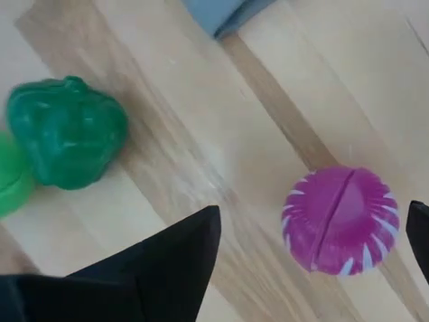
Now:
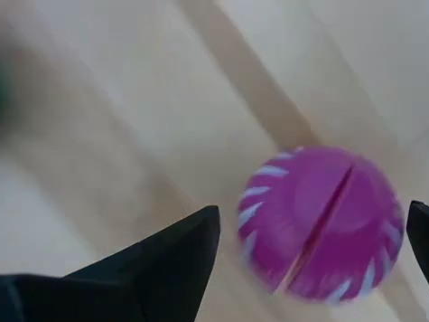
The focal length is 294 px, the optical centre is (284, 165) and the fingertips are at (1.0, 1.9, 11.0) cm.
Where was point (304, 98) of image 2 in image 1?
[325, 129]
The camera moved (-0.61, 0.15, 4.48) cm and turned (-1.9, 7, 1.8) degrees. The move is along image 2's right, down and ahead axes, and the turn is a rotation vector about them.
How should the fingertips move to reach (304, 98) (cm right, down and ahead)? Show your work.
In image 1: (325, 129)
Lens distortion: small
Corrected for the turn = (325, 129) rotated by (1.9, -7, -1.8) degrees = (288, 119)
Parallax in y = 119 - 98 = 21 px
Pixels from centre = 119 - 165 = -46 px
Depth = (focal length * move down - pixels from centre * move ahead) / parallax = (294 * 0.15 - (-46) * 4.48) / 21 = (44.1 - (-206.08)) / 21 = 250.18 / 21 = 11.9 cm
Right of the camera = (x - centre x) * depth / focal length = (304 - 284) * 11.9 / 294 = 0.8 cm
Down from the camera = (y - centre y) * depth / focal length = (98 - 165) * 11.9 / 294 = -2.7 cm
From the fingertips = (right, down, depth) - fingertips = (0.8, -2.7, 11.9) - (1.0, 1.9, 11.0) = (-0.2, -4.6, 0.9) cm
Between the fingers? no
